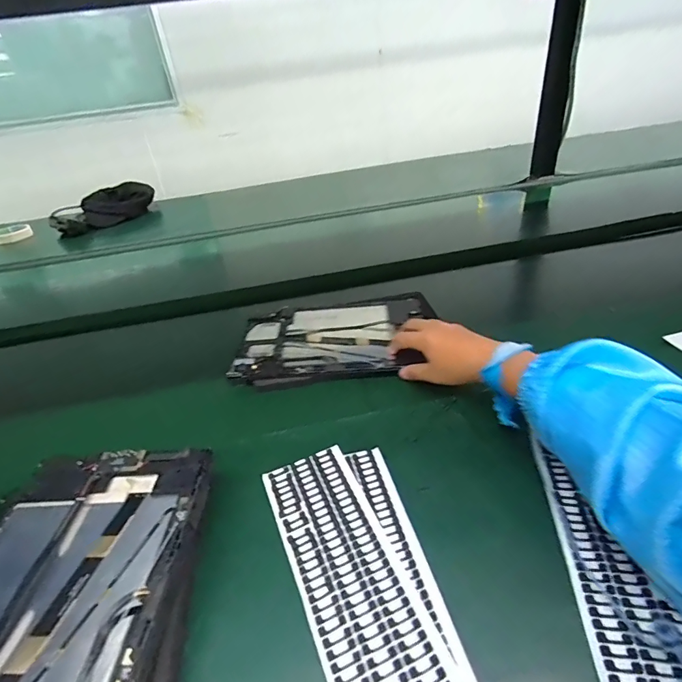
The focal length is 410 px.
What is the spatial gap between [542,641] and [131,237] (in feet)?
4.11

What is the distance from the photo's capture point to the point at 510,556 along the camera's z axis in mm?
294

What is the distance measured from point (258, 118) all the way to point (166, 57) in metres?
0.42

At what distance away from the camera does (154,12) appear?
5.328ft

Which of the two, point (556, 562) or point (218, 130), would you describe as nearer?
point (556, 562)

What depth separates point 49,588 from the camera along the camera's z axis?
0.876 ft

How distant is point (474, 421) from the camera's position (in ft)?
1.29

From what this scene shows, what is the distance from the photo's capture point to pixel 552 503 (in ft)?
1.04

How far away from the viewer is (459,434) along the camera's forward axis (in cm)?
38.3

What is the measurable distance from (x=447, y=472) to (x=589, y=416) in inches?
4.72

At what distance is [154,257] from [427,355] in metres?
1.47

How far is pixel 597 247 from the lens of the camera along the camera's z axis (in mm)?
766

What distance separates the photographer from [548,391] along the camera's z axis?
0.32 metres

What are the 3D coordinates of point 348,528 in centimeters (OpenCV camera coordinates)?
(0.6, 14.4, 31.7)

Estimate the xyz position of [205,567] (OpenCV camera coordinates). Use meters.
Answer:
(-0.101, 0.169, 0.309)

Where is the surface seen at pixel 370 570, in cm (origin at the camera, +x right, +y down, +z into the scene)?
(2.1, 16.1, 29.1)

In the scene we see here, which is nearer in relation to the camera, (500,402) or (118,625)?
(118,625)

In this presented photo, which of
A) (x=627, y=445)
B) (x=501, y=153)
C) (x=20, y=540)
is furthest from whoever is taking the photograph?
(x=501, y=153)

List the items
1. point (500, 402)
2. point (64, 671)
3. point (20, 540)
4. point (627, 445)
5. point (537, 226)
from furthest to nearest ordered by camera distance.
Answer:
1. point (537, 226)
2. point (500, 402)
3. point (20, 540)
4. point (627, 445)
5. point (64, 671)

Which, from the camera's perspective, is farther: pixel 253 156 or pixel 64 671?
pixel 253 156

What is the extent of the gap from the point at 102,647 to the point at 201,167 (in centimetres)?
215.4

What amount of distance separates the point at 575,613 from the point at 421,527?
10.7 cm

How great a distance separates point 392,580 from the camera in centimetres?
28.4
